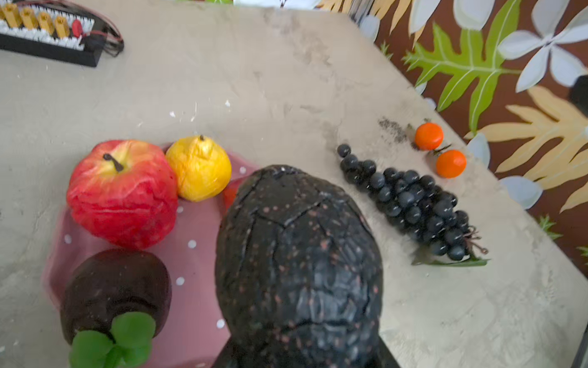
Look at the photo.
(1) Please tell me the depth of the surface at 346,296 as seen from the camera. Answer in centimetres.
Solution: 7.1 centimetres
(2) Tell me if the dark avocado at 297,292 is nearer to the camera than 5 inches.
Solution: yep
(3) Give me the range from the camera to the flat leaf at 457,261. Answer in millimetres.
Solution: 310 millimetres
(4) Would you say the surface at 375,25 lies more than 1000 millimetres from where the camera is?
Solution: nope
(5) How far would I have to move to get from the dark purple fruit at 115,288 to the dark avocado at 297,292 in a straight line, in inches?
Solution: 5.6 inches
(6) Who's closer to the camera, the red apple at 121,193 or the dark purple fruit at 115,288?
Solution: the dark purple fruit
